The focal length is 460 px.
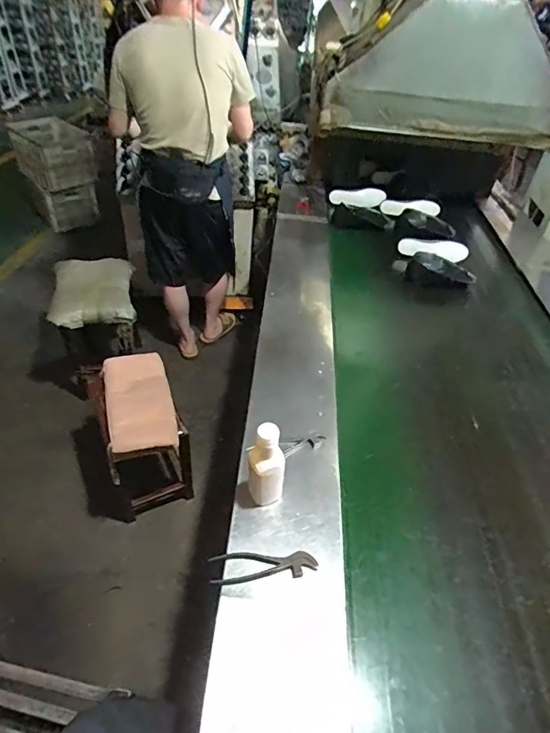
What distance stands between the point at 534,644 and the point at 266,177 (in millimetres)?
2341

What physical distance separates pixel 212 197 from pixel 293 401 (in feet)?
3.545

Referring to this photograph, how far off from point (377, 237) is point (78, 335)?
4.631 ft

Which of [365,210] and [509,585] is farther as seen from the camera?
[365,210]

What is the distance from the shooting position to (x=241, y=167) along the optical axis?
2.355 metres

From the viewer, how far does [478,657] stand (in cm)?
78.7

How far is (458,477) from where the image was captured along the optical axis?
3.671ft

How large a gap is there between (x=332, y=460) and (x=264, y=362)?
1.252 feet

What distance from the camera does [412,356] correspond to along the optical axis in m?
1.834

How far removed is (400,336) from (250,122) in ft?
3.946

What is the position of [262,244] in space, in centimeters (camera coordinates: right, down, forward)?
(-7.7, -72.9, 272.2)

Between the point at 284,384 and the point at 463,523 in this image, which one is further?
the point at 284,384

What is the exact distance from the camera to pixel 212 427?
1.952m

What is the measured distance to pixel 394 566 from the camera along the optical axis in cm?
90.5

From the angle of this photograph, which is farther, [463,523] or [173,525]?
[173,525]

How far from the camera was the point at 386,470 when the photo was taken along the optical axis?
1.120 meters

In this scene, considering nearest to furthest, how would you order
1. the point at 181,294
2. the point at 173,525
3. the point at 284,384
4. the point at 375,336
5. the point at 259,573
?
the point at 259,573 → the point at 284,384 → the point at 173,525 → the point at 375,336 → the point at 181,294

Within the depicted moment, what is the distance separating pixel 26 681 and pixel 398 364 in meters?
1.549

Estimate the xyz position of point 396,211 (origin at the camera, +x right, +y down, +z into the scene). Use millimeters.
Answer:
(590, -753, 2213)

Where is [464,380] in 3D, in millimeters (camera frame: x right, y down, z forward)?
(582, 43, 1401)

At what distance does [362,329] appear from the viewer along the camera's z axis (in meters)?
2.000

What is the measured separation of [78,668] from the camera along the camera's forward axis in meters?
1.375

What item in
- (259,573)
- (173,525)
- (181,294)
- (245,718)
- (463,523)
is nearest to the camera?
(245,718)
